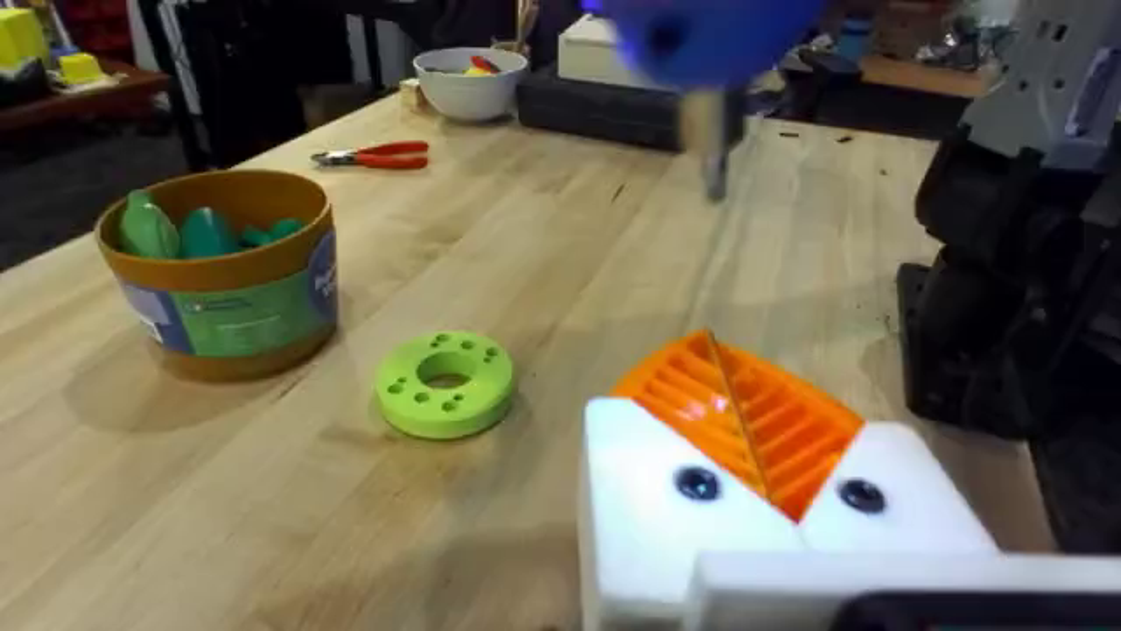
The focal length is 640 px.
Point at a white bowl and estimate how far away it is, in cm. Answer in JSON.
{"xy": [473, 99], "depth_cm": 82.3}
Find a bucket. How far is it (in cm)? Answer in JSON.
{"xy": [235, 309], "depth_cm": 38.6}
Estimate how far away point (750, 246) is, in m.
0.599
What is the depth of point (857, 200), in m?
0.690
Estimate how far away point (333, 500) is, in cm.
34.9
